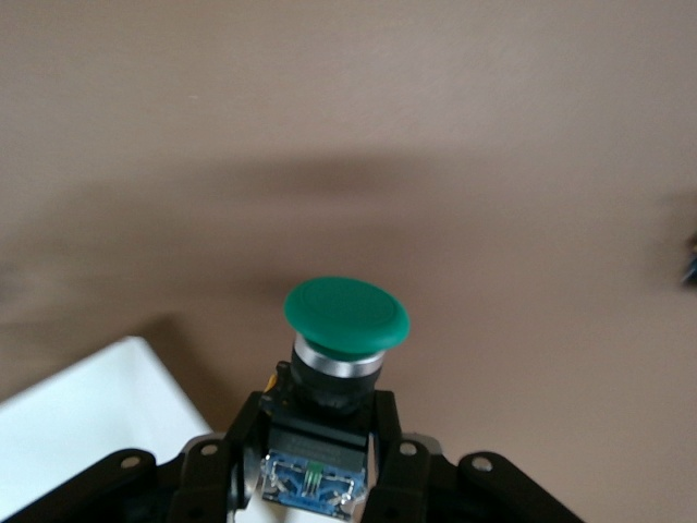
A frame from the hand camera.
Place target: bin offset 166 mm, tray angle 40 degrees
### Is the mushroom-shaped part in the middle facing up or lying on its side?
Facing up

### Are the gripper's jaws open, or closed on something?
The gripper is closed on an object held between its jaws.

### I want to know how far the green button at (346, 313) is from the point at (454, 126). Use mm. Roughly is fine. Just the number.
222

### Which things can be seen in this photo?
In view are a green push button with a metal ring, a blue circuit-like part beneath it, black gripper fingers, a white flat-looking object, a plain brownish surface and a small dark item at the right edge.

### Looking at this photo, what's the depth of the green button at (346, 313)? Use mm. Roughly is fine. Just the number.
136

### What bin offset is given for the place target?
The bin offset is 166 mm.

